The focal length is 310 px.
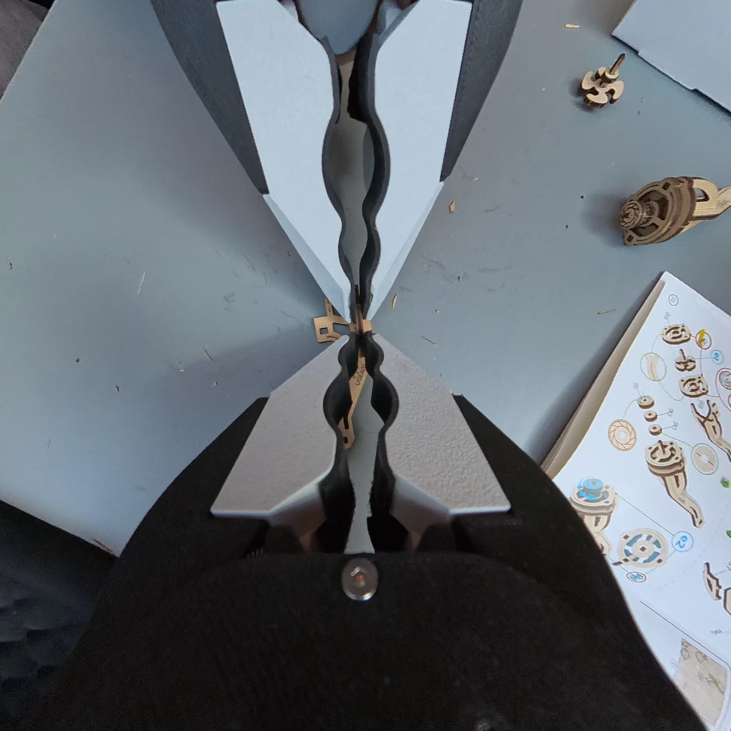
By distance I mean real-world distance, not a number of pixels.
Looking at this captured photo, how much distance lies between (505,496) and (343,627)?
0.136ft

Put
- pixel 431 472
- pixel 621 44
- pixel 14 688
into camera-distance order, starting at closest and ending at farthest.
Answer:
pixel 431 472, pixel 14 688, pixel 621 44

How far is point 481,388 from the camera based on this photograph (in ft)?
0.538

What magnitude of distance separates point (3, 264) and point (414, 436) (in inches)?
8.81

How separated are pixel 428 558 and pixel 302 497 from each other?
29mm

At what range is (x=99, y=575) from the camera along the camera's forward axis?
0.141 m

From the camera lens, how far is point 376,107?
8.9 centimetres

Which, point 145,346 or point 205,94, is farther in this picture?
point 145,346

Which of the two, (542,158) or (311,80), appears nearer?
(311,80)

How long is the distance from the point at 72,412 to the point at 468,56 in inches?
8.61

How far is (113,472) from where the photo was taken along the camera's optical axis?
15.4 cm

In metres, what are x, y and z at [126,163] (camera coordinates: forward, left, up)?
(0.163, 0.127, 0.107)

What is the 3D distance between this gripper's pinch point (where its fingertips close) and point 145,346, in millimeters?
112

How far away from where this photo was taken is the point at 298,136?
9.0cm

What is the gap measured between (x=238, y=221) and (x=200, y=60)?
91 millimetres

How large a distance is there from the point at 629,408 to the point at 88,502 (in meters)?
0.273

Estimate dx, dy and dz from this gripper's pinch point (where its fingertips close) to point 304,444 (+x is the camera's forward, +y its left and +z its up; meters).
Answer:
(-0.073, 0.014, -0.034)

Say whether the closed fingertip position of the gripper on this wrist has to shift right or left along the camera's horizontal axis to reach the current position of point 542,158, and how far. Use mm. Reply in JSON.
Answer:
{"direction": "right", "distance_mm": 101}

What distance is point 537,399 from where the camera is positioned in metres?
0.165

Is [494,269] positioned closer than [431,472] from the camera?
No

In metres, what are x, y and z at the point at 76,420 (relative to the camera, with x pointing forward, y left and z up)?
(0.154, 0.145, -0.028)

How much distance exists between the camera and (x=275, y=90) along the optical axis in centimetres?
8.3

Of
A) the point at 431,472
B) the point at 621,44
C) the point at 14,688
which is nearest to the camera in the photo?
the point at 431,472

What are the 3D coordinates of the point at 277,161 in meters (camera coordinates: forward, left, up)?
(0.094, 0.027, 0.062)

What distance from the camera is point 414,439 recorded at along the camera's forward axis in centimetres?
8.1

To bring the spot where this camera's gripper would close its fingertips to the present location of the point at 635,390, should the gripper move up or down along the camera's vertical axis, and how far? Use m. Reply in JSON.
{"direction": "down", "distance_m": 0.026}

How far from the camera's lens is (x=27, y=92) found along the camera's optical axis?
0.162 meters
